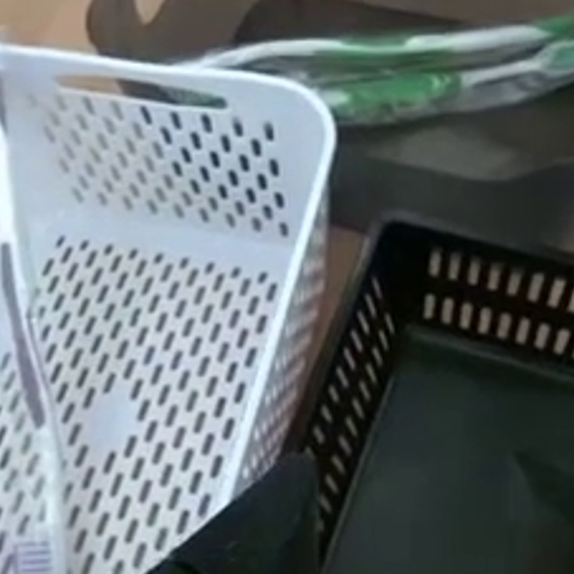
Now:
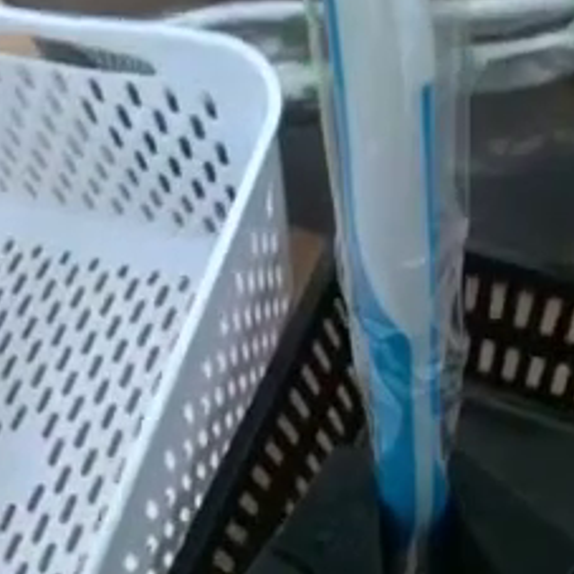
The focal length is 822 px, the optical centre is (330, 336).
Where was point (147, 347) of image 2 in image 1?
[211, 324]
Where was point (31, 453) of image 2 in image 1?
[123, 411]
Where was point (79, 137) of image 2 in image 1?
[154, 156]
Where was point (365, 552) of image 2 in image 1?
on the gripper
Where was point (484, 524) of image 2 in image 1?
on the gripper
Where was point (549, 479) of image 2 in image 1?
[536, 414]
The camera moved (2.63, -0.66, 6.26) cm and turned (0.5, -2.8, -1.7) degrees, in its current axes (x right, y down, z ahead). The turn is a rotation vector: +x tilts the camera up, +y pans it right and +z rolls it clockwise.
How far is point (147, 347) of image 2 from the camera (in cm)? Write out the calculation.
Same point in image 1: (211, 324)
Lens distortion: small
Corrected for the turn = (211, 324) rotated by (-0.5, 2.8, 1.7) degrees = (252, 328)
Disparity in x = 252 - 147 = 105 px
Pixels from centre = 252 - 330 = -78 px
Depth = (focal length · move right - pixels from centre · move ahead) / disparity = (822 · 2.63 - (-78) · 6.26) / 105 = (2161.86 - (-488.28)) / 105 = 2650.14 / 105 = 25.2 cm
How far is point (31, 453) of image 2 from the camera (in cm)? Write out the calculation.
Same point in image 1: (123, 411)
Lens distortion: small
Corrected for the turn = (123, 411) rotated by (-0.5, 2.8, 1.7) degrees = (163, 412)
Disparity in x = 163 - 31 = 132 px
Pixels from centre = 163 - 330 = -167 px
Depth = (focal length · move right - pixels from centre · move ahead) / disparity = (822 · 2.63 - (-167) · 6.26) / 132 = (2161.86 - (-1045.42)) / 132 = 3207.28 / 132 = 24.3 cm
